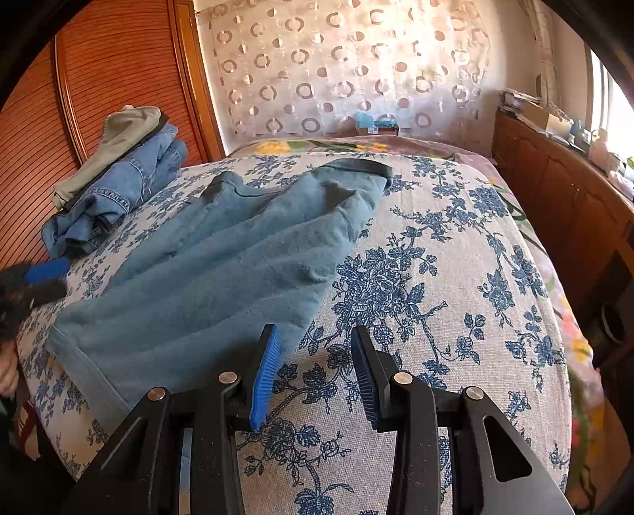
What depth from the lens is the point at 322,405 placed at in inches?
4.30

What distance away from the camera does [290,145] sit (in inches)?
45.96

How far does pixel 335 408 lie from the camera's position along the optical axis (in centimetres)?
10.8

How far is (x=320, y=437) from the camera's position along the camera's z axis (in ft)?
0.32

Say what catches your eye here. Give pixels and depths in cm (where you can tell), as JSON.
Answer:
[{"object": "light blue pants", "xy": [222, 285], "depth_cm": 15.5}, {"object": "grey-green garment", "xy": [123, 131]}, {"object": "wooden cabinet", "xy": [555, 190]}, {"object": "wooden wardrobe", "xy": [79, 79]}]

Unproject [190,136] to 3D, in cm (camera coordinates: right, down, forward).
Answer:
(-65.6, -71.2, 102.1)

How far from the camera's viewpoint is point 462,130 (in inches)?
56.73

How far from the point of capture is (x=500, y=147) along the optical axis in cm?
131.3

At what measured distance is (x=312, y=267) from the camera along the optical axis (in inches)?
6.20

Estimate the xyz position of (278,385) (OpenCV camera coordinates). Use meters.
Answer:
(-0.020, 0.059, 0.119)

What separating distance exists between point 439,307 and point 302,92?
2041mm

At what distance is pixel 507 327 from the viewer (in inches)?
4.75

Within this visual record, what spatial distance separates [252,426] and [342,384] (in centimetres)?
6.3

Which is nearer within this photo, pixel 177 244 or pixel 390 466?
pixel 390 466

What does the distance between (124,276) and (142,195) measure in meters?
0.19

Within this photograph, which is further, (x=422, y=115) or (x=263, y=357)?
(x=422, y=115)

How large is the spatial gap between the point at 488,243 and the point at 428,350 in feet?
0.40
